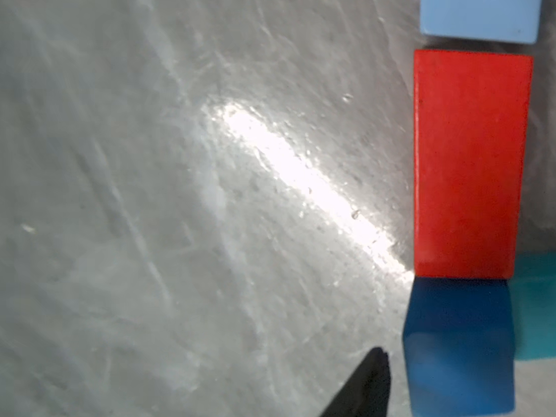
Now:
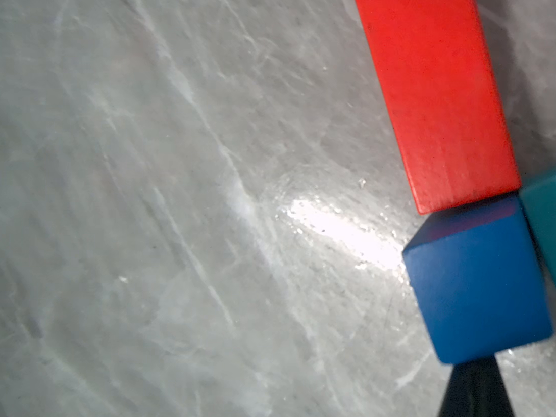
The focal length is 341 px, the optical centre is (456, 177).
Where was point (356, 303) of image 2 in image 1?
[317, 314]
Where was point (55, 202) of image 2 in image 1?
out of view
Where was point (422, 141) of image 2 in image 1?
[439, 219]
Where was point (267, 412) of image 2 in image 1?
[192, 388]
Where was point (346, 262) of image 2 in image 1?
[318, 279]
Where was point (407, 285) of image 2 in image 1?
[374, 312]
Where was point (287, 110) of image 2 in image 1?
[293, 121]
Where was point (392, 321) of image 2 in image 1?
[349, 336]
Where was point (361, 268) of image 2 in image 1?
[332, 286]
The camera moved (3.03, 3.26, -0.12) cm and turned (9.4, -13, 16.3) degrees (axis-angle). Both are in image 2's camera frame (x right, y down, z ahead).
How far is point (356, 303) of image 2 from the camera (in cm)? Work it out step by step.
In image 1: (317, 314)
Lens distortion: small, but non-square pixels can throw off triangulation
Estimated depth ≈ 11.8 cm
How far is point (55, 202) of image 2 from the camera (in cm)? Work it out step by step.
In image 1: out of view, so can't triangulate
Estimated depth ≈ 12.7 cm
